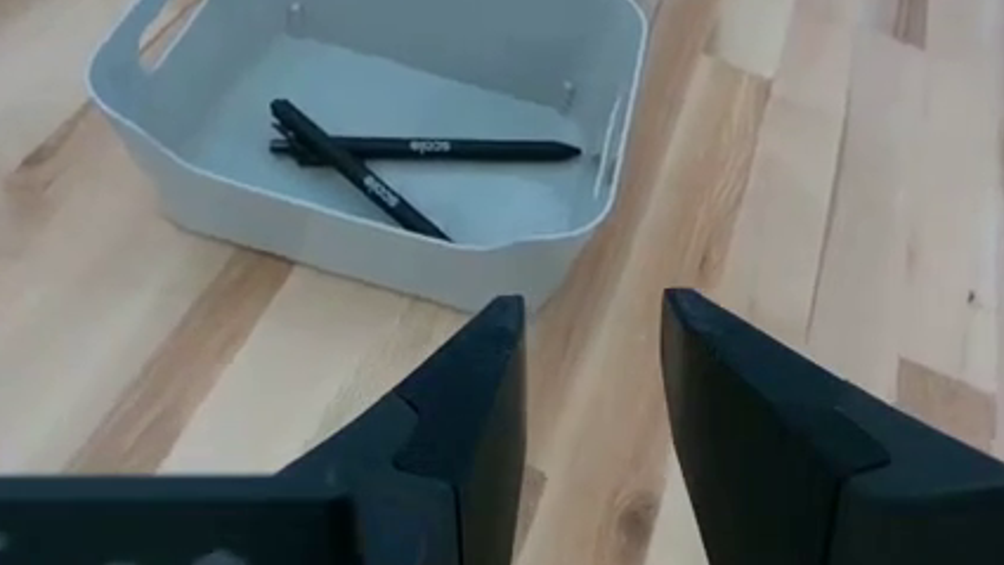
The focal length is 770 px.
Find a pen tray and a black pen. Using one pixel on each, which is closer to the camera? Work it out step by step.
Pen tray: at (320, 8), depth ≈ 38.1 cm
Black pen: at (301, 126), depth ≈ 34.4 cm
Comparison: 34.4 < 38.1
Closer: black pen
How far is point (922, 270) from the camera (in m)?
0.38
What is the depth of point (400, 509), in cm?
4.3
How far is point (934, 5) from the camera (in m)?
0.51
